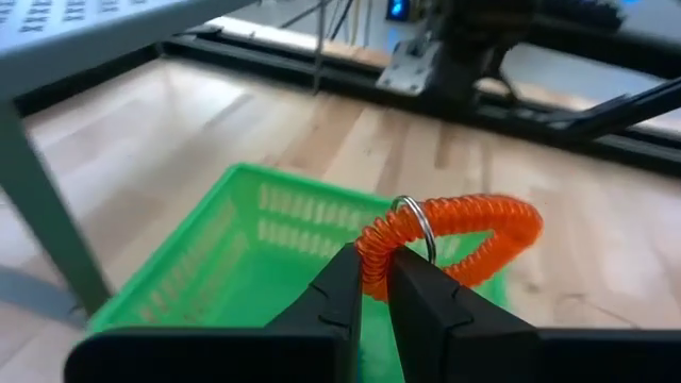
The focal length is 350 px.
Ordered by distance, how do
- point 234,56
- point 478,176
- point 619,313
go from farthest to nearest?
point 234,56
point 478,176
point 619,313

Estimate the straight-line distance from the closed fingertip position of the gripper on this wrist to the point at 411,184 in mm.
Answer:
195

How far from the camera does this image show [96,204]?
9.34 inches

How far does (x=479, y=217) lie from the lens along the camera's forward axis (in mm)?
94

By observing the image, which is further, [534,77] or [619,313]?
[534,77]

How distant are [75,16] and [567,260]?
314mm

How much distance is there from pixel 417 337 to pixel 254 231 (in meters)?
0.158

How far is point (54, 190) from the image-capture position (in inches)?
4.93

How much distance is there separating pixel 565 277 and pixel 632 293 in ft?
0.148

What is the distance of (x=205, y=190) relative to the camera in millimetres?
261

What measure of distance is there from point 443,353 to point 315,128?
0.305 metres

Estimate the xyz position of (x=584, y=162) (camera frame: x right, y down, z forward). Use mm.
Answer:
(254, -34, 359)

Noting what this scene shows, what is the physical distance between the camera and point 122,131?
305 mm

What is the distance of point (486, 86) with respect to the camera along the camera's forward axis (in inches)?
17.65

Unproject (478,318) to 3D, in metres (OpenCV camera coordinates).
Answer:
(0.024, 0.022, 0.061)

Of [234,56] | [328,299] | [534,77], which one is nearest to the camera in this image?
[328,299]

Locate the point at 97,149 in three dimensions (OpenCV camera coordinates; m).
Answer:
(-0.204, -0.038, 0.283)

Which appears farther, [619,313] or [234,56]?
[234,56]

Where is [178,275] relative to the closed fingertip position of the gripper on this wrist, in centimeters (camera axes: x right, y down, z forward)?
(-8.5, 1.7, 4.7)

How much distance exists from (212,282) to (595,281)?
9.94 inches

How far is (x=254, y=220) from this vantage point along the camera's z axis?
211mm

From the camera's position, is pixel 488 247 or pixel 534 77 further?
pixel 534 77

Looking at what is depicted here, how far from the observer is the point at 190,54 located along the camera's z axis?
436 millimetres

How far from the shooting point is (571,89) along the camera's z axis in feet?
1.639

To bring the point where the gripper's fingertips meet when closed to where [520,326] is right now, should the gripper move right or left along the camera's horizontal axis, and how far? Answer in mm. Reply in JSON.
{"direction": "right", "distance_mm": 20}

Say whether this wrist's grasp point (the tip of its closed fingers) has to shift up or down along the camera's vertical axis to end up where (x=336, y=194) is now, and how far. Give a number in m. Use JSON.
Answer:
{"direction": "up", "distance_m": 0.019}

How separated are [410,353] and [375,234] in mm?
31
